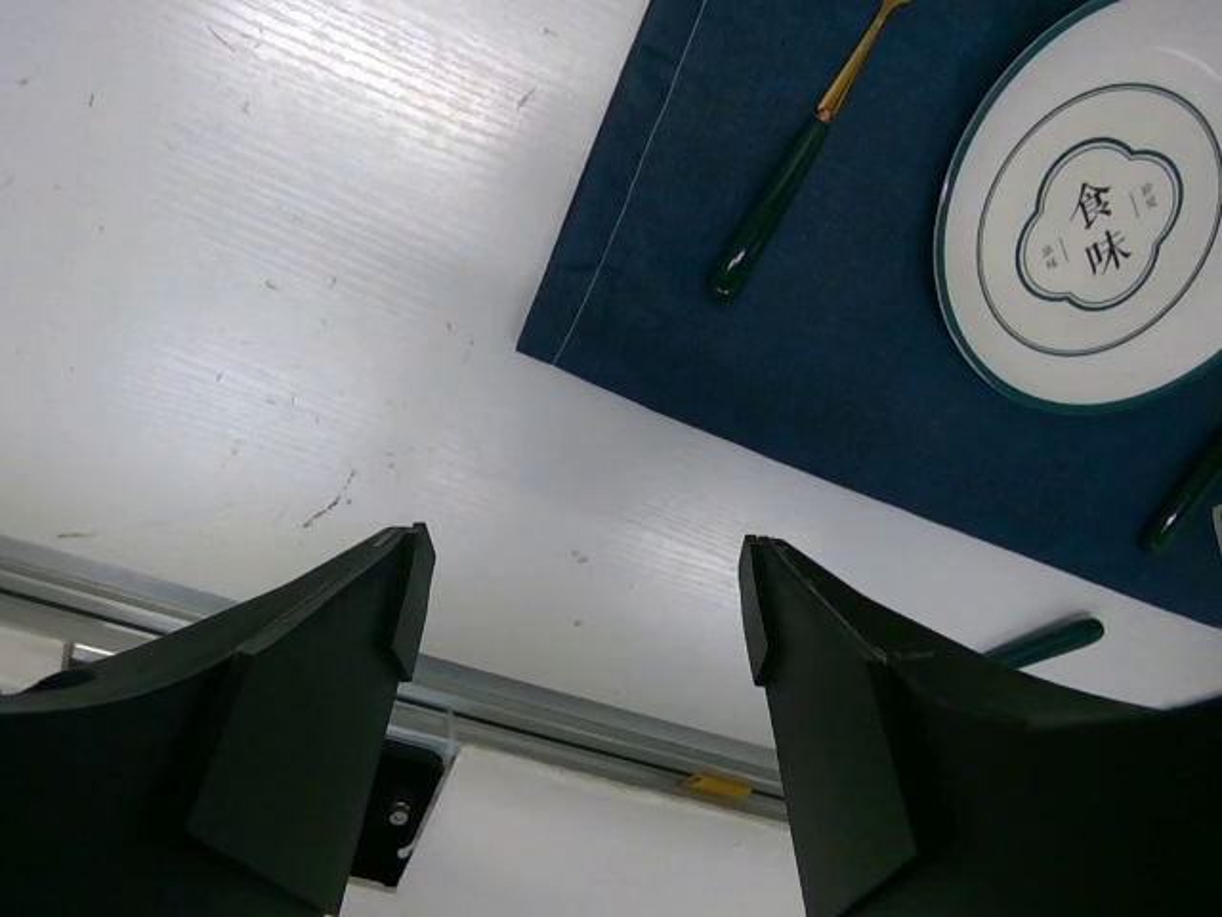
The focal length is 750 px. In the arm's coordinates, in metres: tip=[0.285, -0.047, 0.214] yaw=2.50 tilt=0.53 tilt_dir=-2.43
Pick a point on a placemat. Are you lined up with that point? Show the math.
Placemat: at (829, 371)
Where the gripper would land: (545, 345)
Gap right in the image ~ 0.132 m
Gap up in the image ~ -0.015 m
Image right, in the arm's axes = (cos(yaw), sin(yaw)) = (cos(2.50), sin(2.50)) = (-0.801, 0.598)
Image up, in the arm's axes = (-sin(yaw), cos(yaw)) = (-0.598, -0.801)
Move = gap right * image right + gap up * image up = 0.132 * (-0.801, 0.598) + (-0.015) * (-0.598, -0.801) = (-0.097, 0.091) m
Goal = tip + move = (0.285, -0.047) + (-0.097, 0.091) = (0.188, 0.044) m
Length of the move = sqrt((-0.097)**2 + 0.091**2) = 0.133 m
Lined up (within 0.02 m)? 0.133 >= 0.02, so no
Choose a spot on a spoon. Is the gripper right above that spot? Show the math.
Spoon: at (760, 220)
Where the gripper would land: (545, 345)
Gap right in the image ~ 0.093 m
Gap up in the image ~ 0.053 m
Image right, in the arm's axes = (cos(yaw), sin(yaw)) = (cos(2.50), sin(2.50)) = (-0.801, 0.598)
Image up, in the arm's axes = (-sin(yaw), cos(yaw)) = (-0.598, -0.801)
Move = gap right * image right + gap up * image up = 0.093 * (-0.801, 0.598) + 0.053 * (-0.598, -0.801) = (-0.106, 0.013) m
Goal = tip + move = (0.285, -0.047) + (-0.106, 0.013) = (0.179, -0.034) m
Length of the move = sqrt((-0.106)**2 + 0.013**2) = 0.107 m
Lined up (within 0.02 m)? 0.107 >= 0.02, so no
